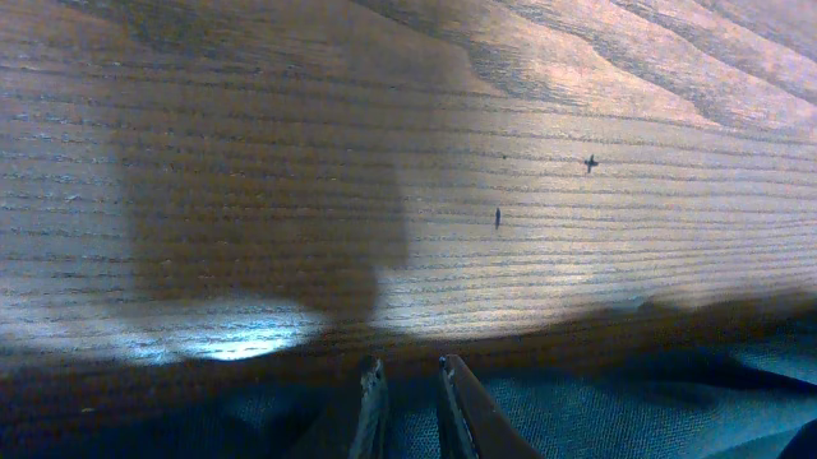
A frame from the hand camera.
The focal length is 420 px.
- Give the two-axis move, ignoring depth, that centers the gripper on the garment near (710, 402).
- Needs 113 mm to the right and 54 mm down to point at the garment near (710, 402).
- If the end effector travels 76 mm straight along where it's pointed, does it stop short of the garment near (710, 402)?
- No
